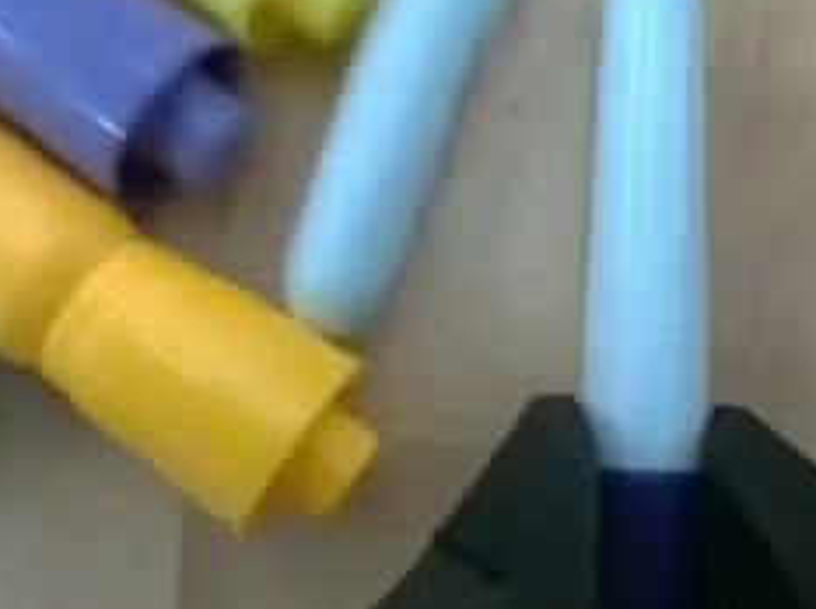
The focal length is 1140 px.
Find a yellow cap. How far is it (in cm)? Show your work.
Position in the image: (201, 372)
Edge pixels: (70, 305), (357, 480)
Span in the image = sqrt((357 - 70)**2 + (480 - 305)**2) = 336 px
True span ~ 3.0 cm
Depth = focal length * true span / span in the image = 1140 * 3.0 / 336 = 10.2 cm
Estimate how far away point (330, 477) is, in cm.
10.5
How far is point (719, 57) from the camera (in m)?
0.13
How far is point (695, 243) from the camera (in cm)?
10.8
